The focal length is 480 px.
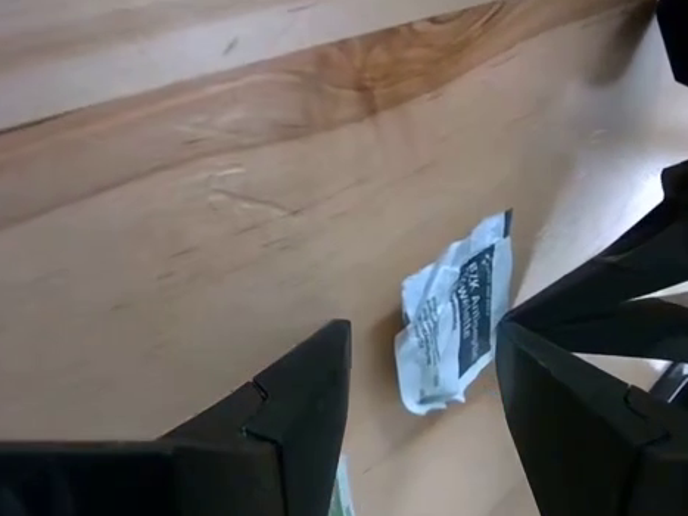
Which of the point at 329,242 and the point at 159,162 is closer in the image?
the point at 159,162

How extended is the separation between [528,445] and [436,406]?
0.142 ft

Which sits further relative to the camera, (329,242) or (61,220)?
(329,242)

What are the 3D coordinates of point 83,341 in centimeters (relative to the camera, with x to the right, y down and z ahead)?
(-3.6, 1.1, 6.8)

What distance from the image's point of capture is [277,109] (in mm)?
74

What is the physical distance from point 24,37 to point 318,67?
1.52 inches

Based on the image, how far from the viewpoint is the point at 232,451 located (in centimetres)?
4.2

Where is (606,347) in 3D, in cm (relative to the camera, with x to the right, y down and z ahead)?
(8.2, 2.8, 14.3)

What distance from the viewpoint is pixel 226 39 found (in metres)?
0.07

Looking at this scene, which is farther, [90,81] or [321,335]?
[321,335]

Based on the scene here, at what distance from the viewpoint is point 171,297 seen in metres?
0.07

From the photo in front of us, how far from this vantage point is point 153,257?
7.0 centimetres

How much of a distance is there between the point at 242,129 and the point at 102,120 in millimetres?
18

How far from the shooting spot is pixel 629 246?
0.14 m

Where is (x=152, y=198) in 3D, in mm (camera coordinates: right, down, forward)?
(-26, -8, 67)

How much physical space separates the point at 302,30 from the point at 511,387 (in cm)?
7.2

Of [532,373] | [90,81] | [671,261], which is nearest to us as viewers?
[90,81]

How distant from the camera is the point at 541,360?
0.257 feet

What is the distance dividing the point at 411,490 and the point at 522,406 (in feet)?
0.20

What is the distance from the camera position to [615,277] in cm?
14.2

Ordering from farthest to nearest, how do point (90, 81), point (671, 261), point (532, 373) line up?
point (671, 261)
point (532, 373)
point (90, 81)

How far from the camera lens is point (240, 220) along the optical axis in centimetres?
7.6
